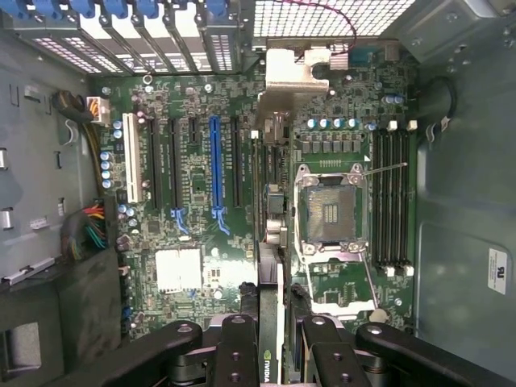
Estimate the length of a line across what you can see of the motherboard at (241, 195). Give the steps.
Physical size ≈ 30.4 cm
Edge pixels: (118, 202), (414, 187)
Size in the image = √((414 − 118)² + (202 − 187)²) = 296 px
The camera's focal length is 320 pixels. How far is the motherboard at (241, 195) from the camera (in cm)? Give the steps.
Distance = focal length × physical size / size in the image = 320 × 30.4 / 296 = 32.9 cm
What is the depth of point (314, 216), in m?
0.327
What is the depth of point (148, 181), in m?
0.317
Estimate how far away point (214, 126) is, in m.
0.309
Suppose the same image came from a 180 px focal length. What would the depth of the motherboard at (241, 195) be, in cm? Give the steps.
Distance = focal length × physical size / size in the image = 180 × 30.4 / 296 = 18.5 cm
